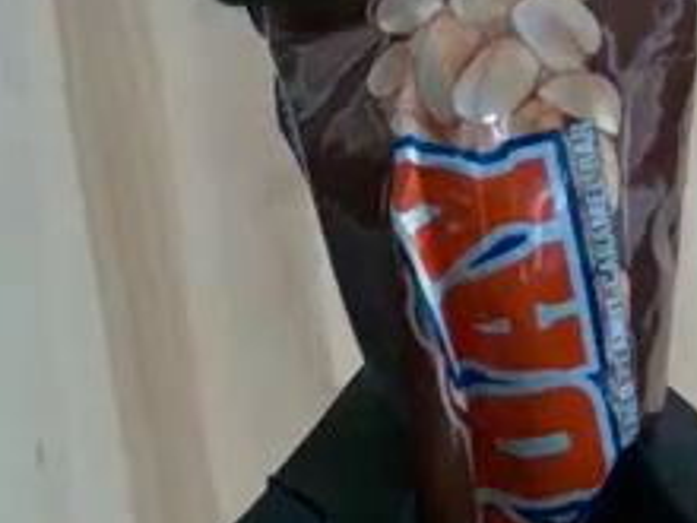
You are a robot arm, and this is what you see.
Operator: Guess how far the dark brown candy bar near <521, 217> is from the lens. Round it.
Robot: 7cm.
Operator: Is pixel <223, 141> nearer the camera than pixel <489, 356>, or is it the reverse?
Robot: Pixel <489, 356>.
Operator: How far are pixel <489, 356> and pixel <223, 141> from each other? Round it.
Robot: 30cm.
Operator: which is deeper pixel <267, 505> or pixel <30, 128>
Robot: Pixel <30, 128>.
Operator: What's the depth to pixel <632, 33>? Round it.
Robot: 8cm.
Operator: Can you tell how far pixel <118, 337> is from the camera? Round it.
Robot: 35cm.
